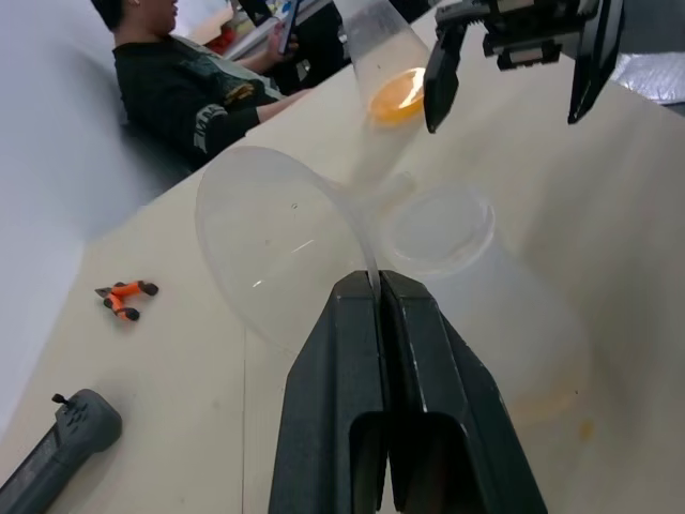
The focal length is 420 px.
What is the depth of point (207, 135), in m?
0.92
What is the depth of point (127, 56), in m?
0.96
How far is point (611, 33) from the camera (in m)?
0.22
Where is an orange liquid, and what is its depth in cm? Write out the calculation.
Location: (398, 101)
Edges: (390, 81), (413, 115)
Span in pixels = √((413 - 390)² + (115 - 81)²) = 41 px
Real span ≈ 5.0 cm
Distance = focal length · real span / span in pixels = 420 · 5.0 / 41 = 51.2 cm
